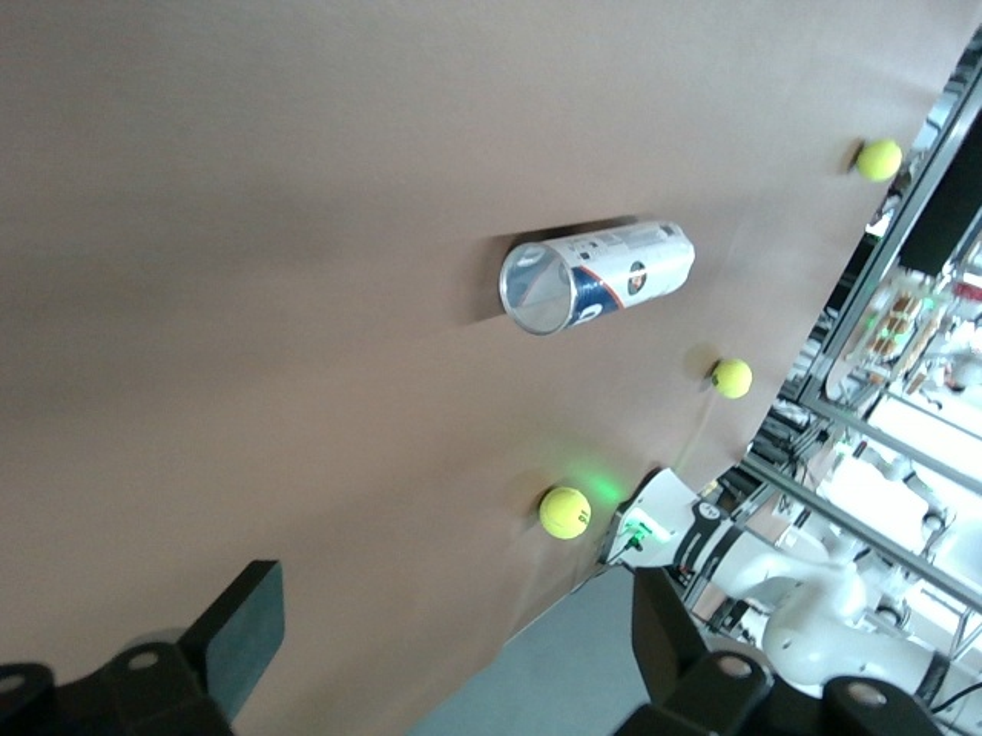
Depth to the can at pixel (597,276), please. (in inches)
18.8 inches

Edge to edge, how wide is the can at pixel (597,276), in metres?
0.070 metres

